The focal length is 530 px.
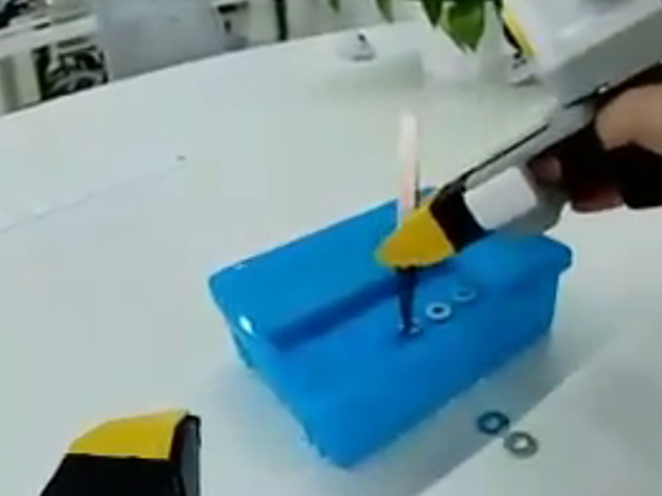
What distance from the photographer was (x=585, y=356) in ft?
0.884

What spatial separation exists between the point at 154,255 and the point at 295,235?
118 millimetres

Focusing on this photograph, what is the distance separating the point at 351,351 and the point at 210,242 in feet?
0.588

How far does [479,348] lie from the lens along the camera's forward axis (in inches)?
9.92

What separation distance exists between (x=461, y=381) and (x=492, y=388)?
21 millimetres

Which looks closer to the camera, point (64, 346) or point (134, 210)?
point (64, 346)

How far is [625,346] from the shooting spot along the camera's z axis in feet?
0.877

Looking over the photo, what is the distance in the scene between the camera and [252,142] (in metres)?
0.615

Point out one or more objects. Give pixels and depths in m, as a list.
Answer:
- counter (489,421): 0.246 m

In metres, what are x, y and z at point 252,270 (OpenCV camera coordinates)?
(-0.044, 0.013, 0.295)

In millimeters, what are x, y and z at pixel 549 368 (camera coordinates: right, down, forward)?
(115, 69, 267)

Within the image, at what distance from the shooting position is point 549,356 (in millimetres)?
276

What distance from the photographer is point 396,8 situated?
767 mm

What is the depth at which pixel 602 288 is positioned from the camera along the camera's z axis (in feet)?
1.034

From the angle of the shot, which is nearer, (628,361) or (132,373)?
(628,361)

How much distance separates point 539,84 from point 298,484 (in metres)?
0.691

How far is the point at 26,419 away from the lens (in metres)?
0.272

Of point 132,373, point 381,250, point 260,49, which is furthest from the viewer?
point 260,49
